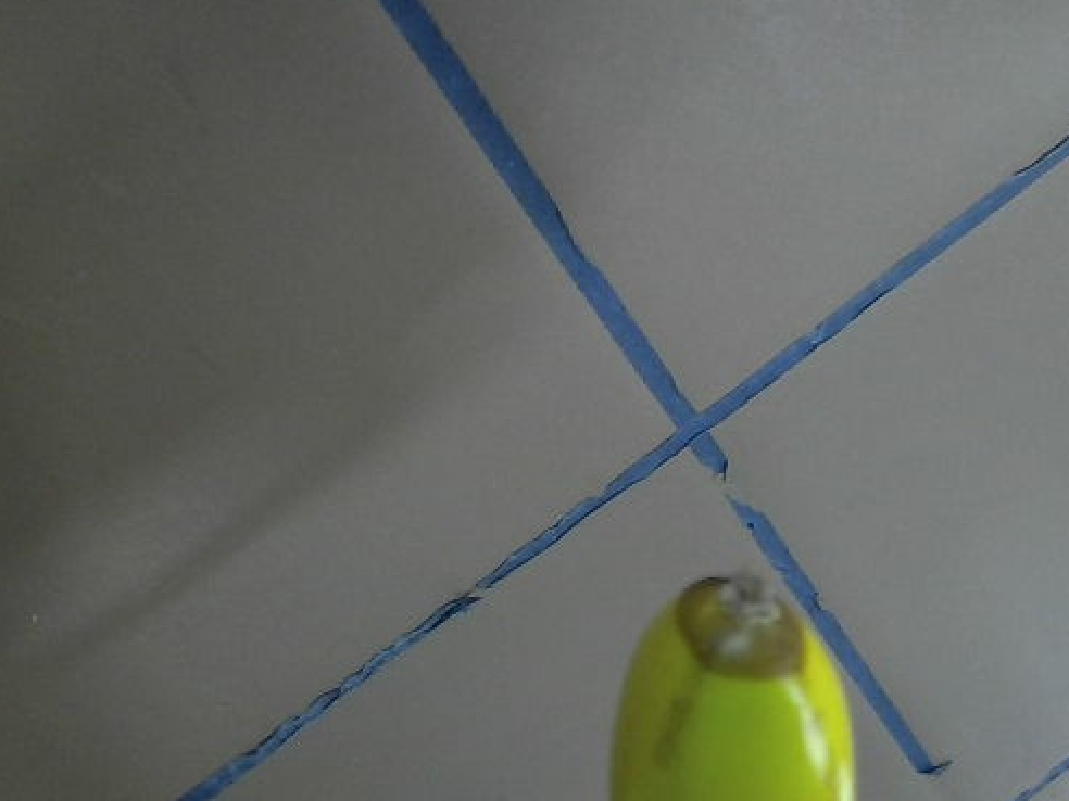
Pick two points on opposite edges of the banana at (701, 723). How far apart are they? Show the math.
Physical span ≈ 3.2 cm
Edge pixels: (618, 723), (850, 723)
Apparent span = 850 − 618 = 232 px
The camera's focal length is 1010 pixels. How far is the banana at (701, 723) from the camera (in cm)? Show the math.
Depth = focal length × physical span / apparent span = 1010 × 3.2 / 232 = 13.9 cm
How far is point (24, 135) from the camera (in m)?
0.272
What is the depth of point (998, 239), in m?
0.408
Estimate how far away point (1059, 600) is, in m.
0.535
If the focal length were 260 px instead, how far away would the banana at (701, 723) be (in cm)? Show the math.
Depth = focal length × physical span / apparent span = 260 × 3.2 / 232 = 3.6 cm
